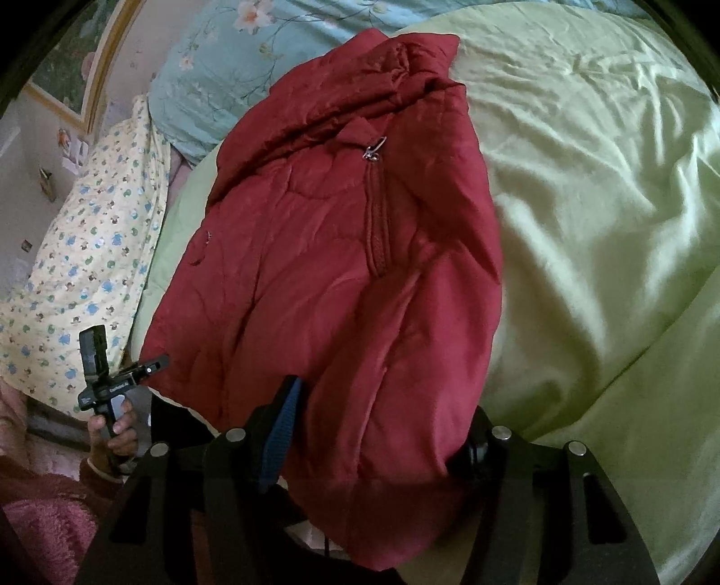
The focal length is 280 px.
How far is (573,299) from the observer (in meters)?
0.102

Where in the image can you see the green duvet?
[607, 202]

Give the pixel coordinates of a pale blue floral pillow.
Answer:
(225, 58)

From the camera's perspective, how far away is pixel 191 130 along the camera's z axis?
59.4 centimetres

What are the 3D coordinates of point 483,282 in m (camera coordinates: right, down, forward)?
(0.048, -0.010, 0.104)

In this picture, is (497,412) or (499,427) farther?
(497,412)

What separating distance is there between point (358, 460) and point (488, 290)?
8.1 cm

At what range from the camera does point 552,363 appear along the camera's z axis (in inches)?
3.96

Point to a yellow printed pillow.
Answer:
(90,252)

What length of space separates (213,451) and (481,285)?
0.112 meters

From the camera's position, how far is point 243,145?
1.134 feet

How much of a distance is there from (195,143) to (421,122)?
84.3 cm

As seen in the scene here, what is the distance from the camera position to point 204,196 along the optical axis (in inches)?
21.33

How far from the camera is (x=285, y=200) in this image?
0.860ft

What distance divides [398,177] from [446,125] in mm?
51

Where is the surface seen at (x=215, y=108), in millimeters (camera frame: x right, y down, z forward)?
(-410, -544, 530)

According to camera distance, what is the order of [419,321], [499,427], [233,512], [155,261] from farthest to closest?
[155,261] > [419,321] > [499,427] > [233,512]

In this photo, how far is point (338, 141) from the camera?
254 mm

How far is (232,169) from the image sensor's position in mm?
358

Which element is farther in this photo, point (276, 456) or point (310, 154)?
point (310, 154)
